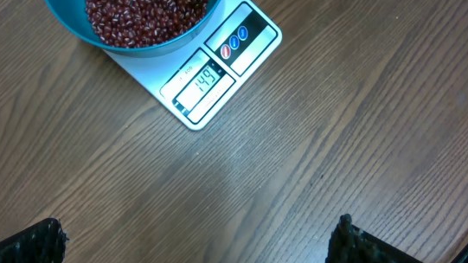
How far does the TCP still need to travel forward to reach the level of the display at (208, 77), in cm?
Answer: Roughly 23.8 cm.
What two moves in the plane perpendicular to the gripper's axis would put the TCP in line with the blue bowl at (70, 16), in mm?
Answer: The gripper should go 119 mm to the left and 58 mm up.
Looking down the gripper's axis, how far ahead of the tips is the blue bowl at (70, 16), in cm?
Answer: 20.4 cm along the approach axis.
